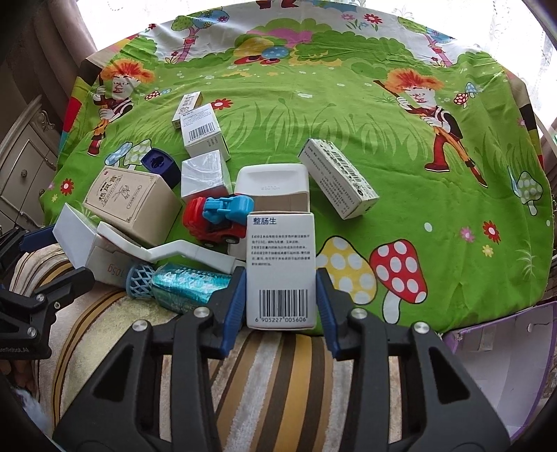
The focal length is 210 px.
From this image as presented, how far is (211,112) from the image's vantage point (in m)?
0.205

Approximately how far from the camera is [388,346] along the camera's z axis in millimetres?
61

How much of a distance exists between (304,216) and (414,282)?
0.385 ft

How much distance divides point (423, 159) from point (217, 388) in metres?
0.283

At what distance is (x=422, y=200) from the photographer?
0.184 metres

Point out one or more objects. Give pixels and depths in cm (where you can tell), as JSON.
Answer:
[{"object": "purple box", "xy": [505, 365]}, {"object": "clear-wrapped box", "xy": [205, 176]}, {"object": "white container", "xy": [273, 188], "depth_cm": 17.0}, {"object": "barcode", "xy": [283, 304], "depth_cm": 10.9}, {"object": "teal packet", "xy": [188, 282], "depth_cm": 13.1}, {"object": "long white box", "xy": [338, 177], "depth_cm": 15.9}]

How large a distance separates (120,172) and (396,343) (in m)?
0.238

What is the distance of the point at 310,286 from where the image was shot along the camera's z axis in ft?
0.366

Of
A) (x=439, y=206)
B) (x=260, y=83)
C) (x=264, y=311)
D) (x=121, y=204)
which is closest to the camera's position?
(x=264, y=311)

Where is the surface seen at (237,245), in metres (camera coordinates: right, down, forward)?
(-0.034, 0.023, 0.161)

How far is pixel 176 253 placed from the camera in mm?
149

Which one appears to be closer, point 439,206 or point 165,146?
point 439,206

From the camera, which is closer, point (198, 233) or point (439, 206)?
point (198, 233)

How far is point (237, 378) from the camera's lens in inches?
3.41

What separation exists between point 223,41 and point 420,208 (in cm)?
50.8

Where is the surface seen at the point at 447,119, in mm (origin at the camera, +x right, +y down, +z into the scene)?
(274, -160, 246)

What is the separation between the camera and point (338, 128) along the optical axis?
230 millimetres

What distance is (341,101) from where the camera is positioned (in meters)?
0.264
